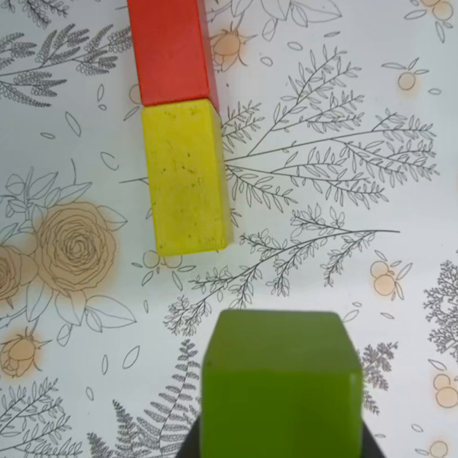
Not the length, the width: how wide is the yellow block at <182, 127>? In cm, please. The yellow block at <182, 127>: about 3.2 cm.
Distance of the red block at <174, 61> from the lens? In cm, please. Estimated at 15.9 cm.
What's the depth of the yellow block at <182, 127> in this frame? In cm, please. About 15.8 cm.
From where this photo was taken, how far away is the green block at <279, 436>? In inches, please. Close to 2.7 in.
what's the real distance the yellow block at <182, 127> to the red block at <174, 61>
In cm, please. 2.6 cm or so.
